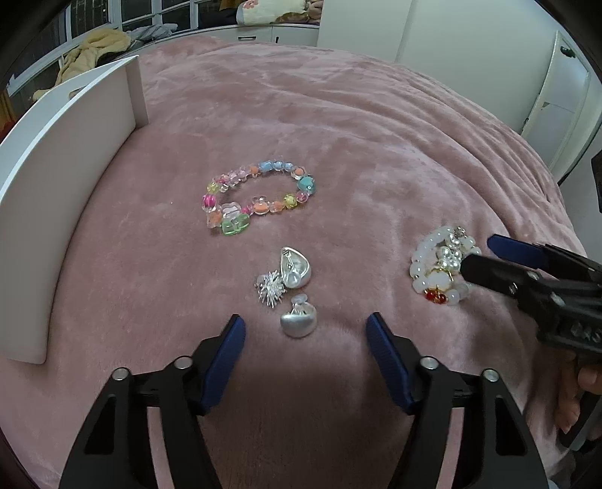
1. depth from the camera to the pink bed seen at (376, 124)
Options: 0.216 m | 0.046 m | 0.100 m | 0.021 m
0.216 m
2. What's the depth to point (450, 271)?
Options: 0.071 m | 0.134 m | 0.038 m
0.134 m
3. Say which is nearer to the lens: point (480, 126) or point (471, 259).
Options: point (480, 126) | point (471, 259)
point (471, 259)
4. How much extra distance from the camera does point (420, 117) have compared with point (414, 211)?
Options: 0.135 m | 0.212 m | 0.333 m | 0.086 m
0.086 m
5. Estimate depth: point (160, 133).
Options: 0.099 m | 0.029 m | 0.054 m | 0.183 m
0.183 m
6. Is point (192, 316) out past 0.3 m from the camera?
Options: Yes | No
No
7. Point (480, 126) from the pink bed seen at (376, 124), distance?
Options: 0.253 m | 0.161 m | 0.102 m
0.253 m
